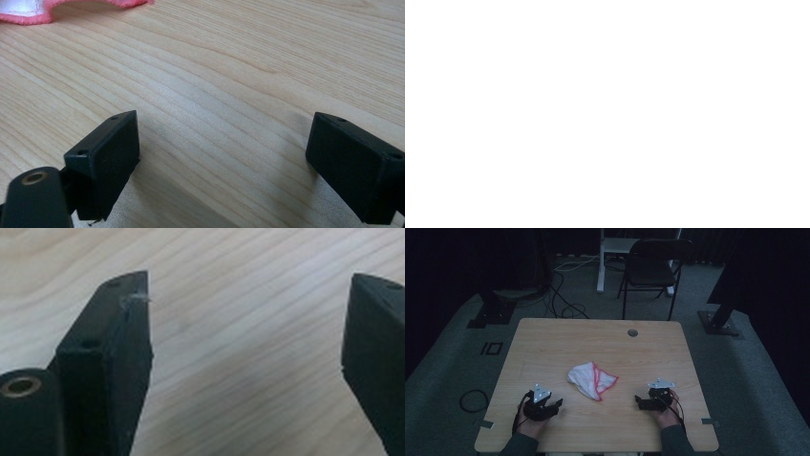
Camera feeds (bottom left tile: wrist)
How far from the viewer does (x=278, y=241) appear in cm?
15.1

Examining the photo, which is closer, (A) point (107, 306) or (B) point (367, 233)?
(A) point (107, 306)

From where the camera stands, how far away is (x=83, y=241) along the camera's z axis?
0.15m

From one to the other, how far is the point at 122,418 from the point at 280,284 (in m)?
0.08

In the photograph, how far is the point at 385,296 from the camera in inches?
3.53

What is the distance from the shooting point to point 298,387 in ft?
0.43

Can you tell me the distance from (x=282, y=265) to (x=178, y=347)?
45 mm

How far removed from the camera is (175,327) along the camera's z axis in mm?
138

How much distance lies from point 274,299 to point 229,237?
2.8 cm

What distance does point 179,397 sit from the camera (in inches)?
5.08

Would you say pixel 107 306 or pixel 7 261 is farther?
pixel 7 261

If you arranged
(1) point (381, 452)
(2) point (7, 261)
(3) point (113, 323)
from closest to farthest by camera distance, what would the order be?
(3) point (113, 323) → (1) point (381, 452) → (2) point (7, 261)

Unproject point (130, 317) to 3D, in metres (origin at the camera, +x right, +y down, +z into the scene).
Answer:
(-0.014, -0.005, 0.087)

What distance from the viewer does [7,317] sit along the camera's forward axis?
13.8cm

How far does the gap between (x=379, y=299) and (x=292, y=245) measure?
0.07 m

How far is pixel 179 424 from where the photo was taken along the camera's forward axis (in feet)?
0.41

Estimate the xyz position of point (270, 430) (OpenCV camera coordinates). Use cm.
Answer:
(1.9, 2.4, 12.6)

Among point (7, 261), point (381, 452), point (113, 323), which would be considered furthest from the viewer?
point (7, 261)

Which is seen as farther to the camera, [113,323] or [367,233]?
[367,233]

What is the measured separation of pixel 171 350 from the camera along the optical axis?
0.442ft

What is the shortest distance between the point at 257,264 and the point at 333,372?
43 mm

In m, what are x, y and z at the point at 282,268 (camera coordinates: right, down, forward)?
(0.027, -0.025, 0.147)

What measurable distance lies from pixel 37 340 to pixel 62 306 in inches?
0.50
